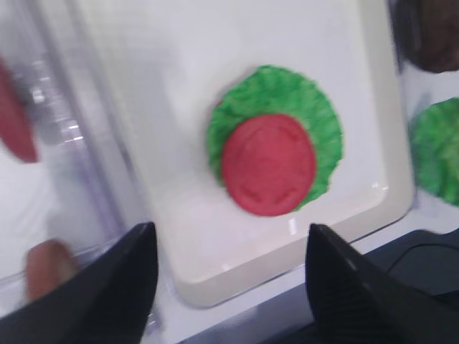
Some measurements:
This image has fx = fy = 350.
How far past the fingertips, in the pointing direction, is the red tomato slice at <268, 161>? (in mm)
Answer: Around 128 mm forward.
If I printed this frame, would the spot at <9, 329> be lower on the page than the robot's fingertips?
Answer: Yes.
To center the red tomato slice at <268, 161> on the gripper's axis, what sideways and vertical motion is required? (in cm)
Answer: It's 2.8 cm right and 2.4 cm down in the gripper's frame.
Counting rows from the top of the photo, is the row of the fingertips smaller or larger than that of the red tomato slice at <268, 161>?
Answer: The row number is larger for the fingertips.
